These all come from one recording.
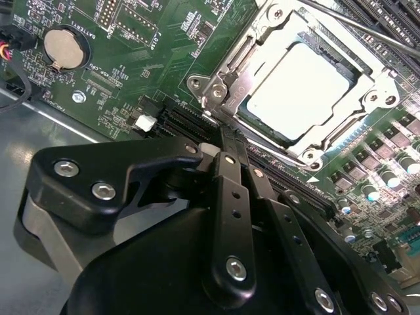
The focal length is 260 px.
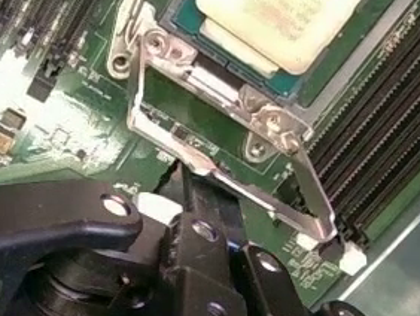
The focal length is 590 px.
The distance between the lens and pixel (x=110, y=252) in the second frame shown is 4 in.
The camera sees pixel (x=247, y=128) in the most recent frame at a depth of 8 in.
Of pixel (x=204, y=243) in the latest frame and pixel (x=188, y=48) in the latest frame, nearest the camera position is pixel (x=204, y=243) in the latest frame.
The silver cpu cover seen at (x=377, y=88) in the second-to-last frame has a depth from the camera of 5 in.
